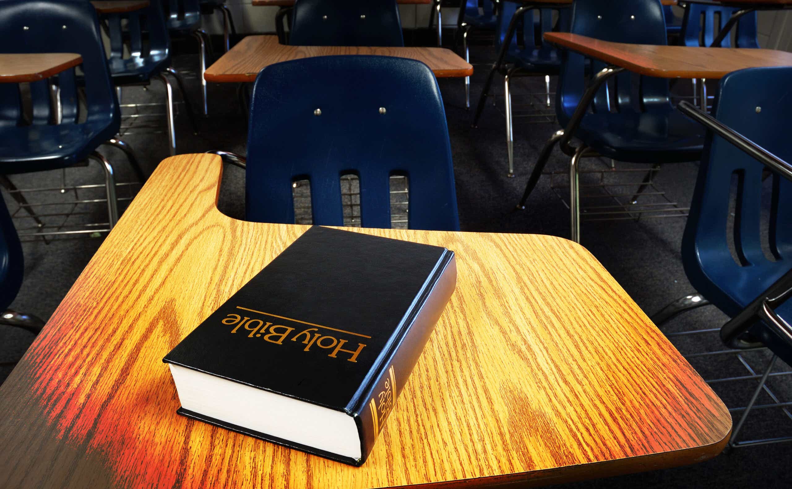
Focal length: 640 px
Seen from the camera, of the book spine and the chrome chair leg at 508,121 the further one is the chrome chair leg.
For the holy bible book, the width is 15.7 cm.
